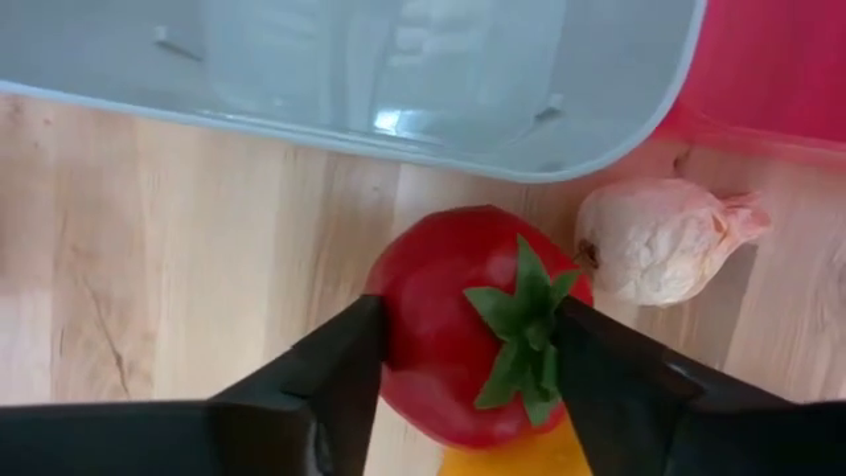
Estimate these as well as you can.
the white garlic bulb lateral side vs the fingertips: Right
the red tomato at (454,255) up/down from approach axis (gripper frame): Up by 0.02 m
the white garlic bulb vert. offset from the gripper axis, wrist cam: Up by 0.02 m
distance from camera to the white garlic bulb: 0.12 m
